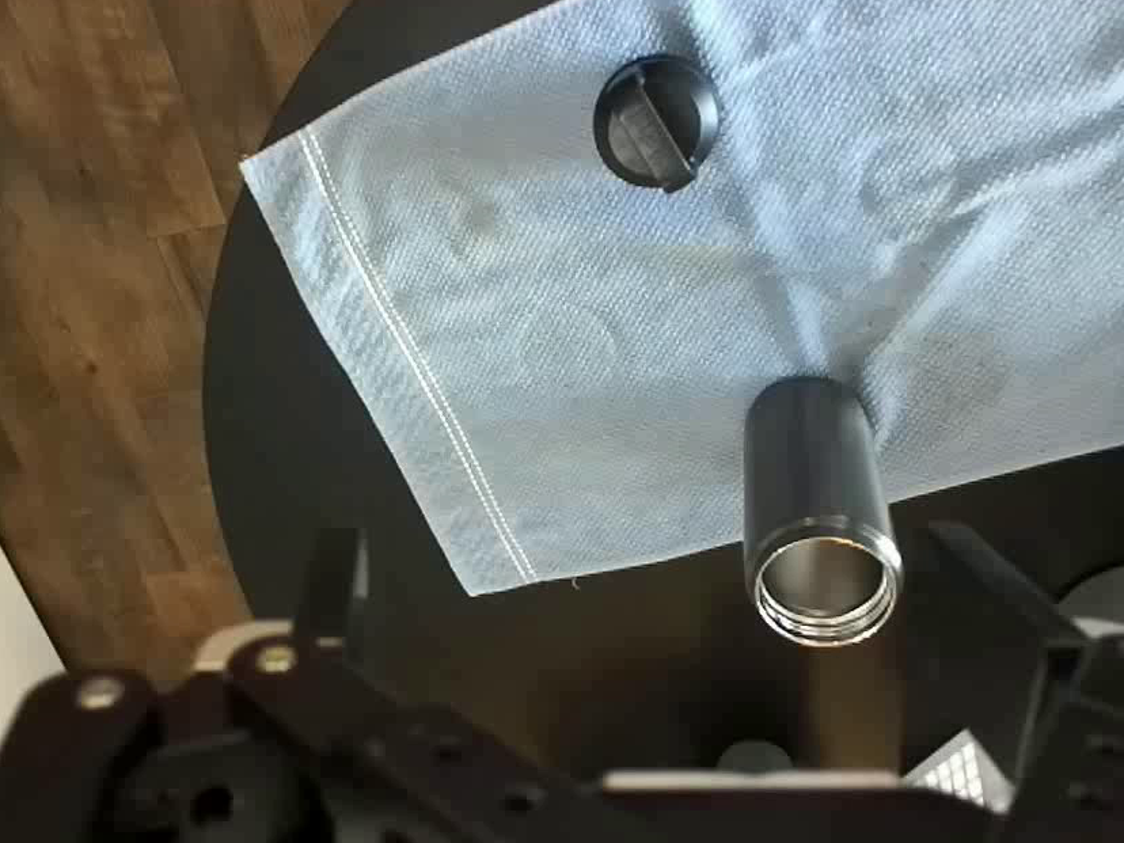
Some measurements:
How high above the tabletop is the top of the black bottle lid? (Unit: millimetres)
Its top is 83 millimetres up.

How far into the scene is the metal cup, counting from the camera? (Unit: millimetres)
Depth: 571 millimetres.

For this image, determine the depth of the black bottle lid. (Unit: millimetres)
573 millimetres or so.

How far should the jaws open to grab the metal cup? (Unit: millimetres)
Maybe 79 millimetres.

